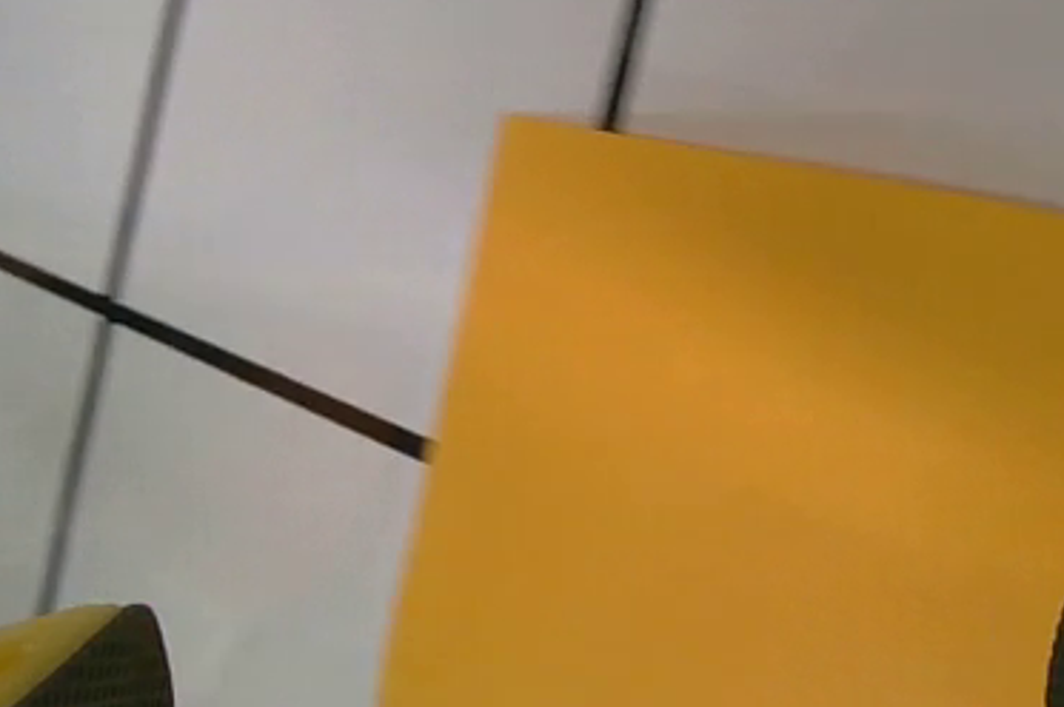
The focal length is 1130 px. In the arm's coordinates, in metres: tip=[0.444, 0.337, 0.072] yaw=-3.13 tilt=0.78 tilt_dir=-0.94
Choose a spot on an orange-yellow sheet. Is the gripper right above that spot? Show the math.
Orange-yellow sheet: at (785, 429)
Going straight down, the gripper lands at: (832, 569)
Offset right in the picture ~ -0.006 m
Offset up in the picture ~ 0.017 m
Picture right, in the arm's axes = (cos(yaw), sin(yaw)) = (cos(-3.13), sin(-3.13)) = (-1.000, -0.012)
Picture up, in the arm's axes = (-sin(yaw), cos(yaw)) = (0.012, -1.000)
Move = offset right * picture right + offset up * picture up = -0.006 * (-1.000, -0.012) + 0.017 * (0.012, -1.000) = (0.006, -0.017) m
Goal = tip + move = (0.444, 0.337) + (0.006, -0.017) = (0.450, 0.320) m
Distance to move = sqrt(0.006**2 + (-0.017)**2) = 0.018 m
Lined up (within 0.02 m)? 0.018 < 0.02, so yes
